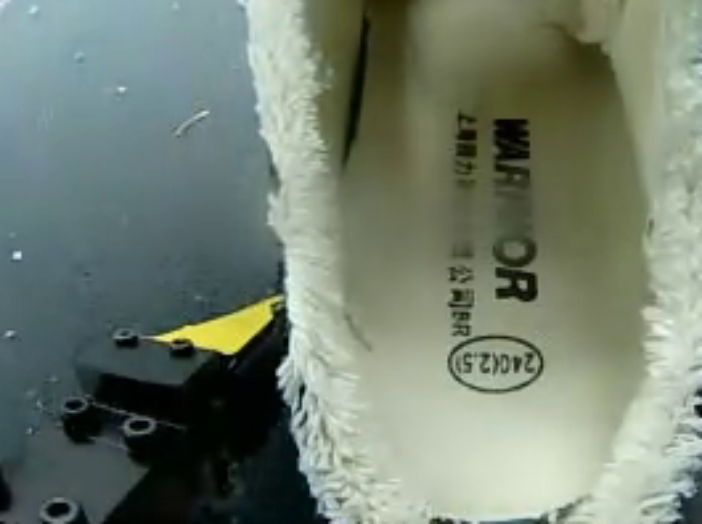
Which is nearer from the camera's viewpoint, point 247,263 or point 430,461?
point 430,461

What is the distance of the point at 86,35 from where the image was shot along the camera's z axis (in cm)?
20.7

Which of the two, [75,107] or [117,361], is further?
[75,107]

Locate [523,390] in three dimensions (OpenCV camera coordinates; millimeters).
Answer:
(29, 24, 94)

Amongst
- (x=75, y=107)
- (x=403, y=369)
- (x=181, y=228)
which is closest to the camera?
(x=403, y=369)

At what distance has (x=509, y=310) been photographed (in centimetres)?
10.4

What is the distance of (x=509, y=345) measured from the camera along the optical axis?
100 millimetres

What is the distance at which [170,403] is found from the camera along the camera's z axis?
7.8 cm

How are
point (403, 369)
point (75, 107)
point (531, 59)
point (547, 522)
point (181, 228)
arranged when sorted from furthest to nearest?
point (75, 107), point (181, 228), point (531, 59), point (403, 369), point (547, 522)

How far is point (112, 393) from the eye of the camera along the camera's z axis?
80 mm

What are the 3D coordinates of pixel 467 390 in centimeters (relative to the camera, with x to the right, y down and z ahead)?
(1.9, 2.3, 9.7)

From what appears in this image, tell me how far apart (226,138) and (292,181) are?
0.09m

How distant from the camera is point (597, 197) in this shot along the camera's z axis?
10.8 centimetres

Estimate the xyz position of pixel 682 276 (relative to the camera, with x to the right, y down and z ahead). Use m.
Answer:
(0.048, 0.004, 0.073)

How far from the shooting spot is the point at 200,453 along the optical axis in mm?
80

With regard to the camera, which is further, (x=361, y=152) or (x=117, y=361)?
(x=361, y=152)

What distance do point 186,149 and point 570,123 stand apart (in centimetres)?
11.2

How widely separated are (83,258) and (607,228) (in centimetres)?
13.7

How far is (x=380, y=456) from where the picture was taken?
7.8cm

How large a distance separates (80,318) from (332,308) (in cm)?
9.2

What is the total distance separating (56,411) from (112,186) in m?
0.07

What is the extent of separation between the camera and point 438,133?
0.408ft

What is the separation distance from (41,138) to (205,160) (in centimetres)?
7.1
